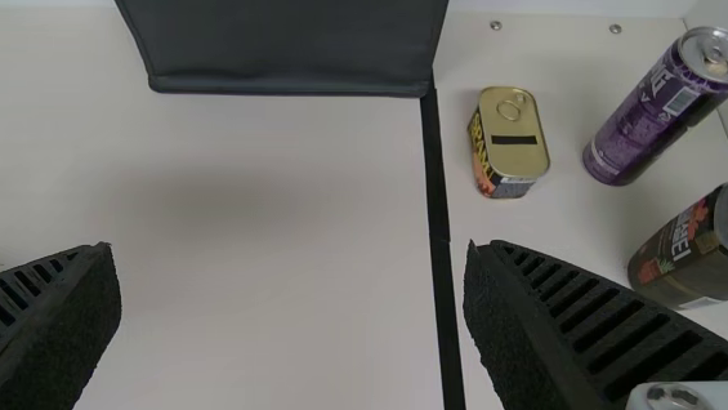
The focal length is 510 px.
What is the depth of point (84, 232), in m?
0.470
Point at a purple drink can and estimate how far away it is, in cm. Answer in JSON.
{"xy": [695, 76], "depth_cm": 36.9}
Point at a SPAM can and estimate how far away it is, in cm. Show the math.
Location: (512, 159)
Edge pixels: (494, 86), (518, 196)
Size in the image = √((518 - 494)² + (196 - 86)²) = 113 px
Physical size ≈ 10.9 cm
Distance from the camera = focal length × physical size / size in the image = 510 × 10.9 / 113 = 49.2 cm
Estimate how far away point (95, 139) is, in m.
0.512
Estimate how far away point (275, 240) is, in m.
0.469
